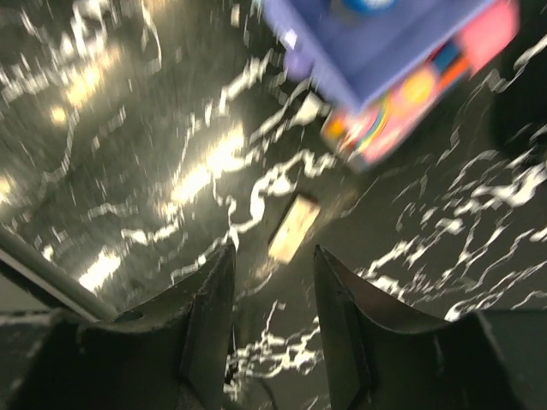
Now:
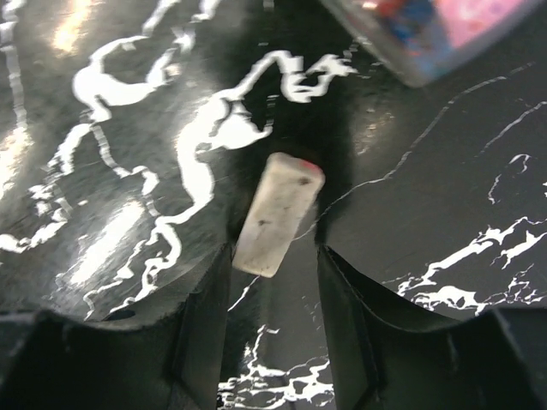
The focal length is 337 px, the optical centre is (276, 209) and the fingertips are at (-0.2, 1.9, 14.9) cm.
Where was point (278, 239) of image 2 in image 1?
[295, 240]
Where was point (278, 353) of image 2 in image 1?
[282, 324]
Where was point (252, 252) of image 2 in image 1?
[281, 246]
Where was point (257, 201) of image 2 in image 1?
[287, 219]
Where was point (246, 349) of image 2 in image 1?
[263, 319]
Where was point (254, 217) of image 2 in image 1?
[284, 228]
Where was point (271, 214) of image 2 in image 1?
[293, 226]
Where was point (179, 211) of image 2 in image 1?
[243, 222]
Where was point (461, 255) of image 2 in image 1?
[387, 257]
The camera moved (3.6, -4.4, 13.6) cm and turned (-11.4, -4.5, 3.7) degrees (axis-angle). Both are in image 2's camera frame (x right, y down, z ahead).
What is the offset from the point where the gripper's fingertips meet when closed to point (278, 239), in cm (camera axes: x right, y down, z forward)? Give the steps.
In image 1: (295, 240)
Lens distortion: small
Corrected for the turn = (295, 240) rotated by (11.4, 4.5, -3.7) degrees = (322, 171)
Disparity in y = 171 - 239 = -68 px
Pixels from centre = 171 - 209 = -38 px
Depth = (focal length * move down - pixels from centre * move ahead) / disparity = (337 * (-4.4) - (-38) * 13.6) / (-68) = (-1482.8 - (-516.8)) / (-68) = -966 / (-68) = 14.2 cm
Right of the camera = (x - centre x) * depth / focal length = (278 - 276) * 14.2 / 337 = 0.1 cm
Down from the camera = (y - centre y) * depth / focal length = (239 - 209) * 14.2 / 337 = 1.3 cm
Offset = (right, down, depth) - fingertips = (0.1, 1.3, 14.2) - (-0.2, 1.9, 14.9) = (0.3, -0.6, -0.7) cm
Between the fingers? yes
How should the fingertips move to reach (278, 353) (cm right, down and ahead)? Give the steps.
In image 1: (282, 324)
Lens distortion: small
Corrected for the turn = (282, 324) rotated by (11.4, 4.5, -3.7) degrees = (313, 252)
Disparity in y = 252 - 353 = -101 px
Pixels from centre = 252 - 209 = 43 px
Depth = (focal length * move down - pixels from centre * move ahead) / disparity = (337 * (-4.4) - 43 * 13.6) / (-101) = (-1482.8 - 584.8) / (-101) = -2067.6 / (-101) = 20.5 cm
Right of the camera = (x - centre x) * depth / focal length = (278 - 276) * 20.5 / 337 = 0.1 cm
Down from the camera = (y - centre y) * depth / focal length = (353 - 209) * 20.5 / 337 = 8.8 cm
Offset = (right, down, depth) - fingertips = (0.1, 8.8, 20.5) - (-0.2, 1.9, 14.9) = (0.3, 6.9, 5.6) cm
Between the fingers? no
